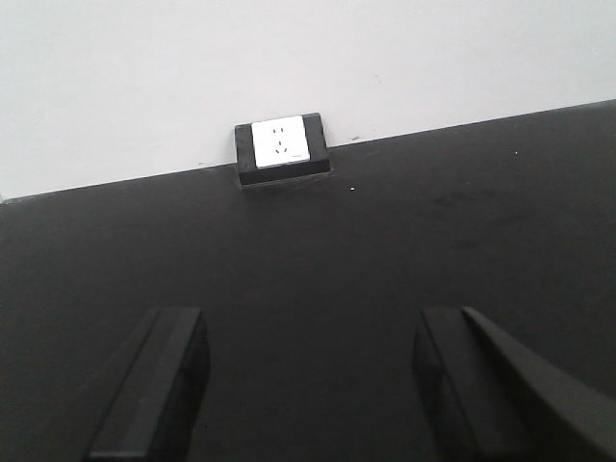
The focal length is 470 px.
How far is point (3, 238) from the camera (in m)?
0.716
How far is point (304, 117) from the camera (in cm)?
77.8
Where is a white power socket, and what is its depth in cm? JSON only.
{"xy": [279, 139], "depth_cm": 76.3}
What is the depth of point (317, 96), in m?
0.781
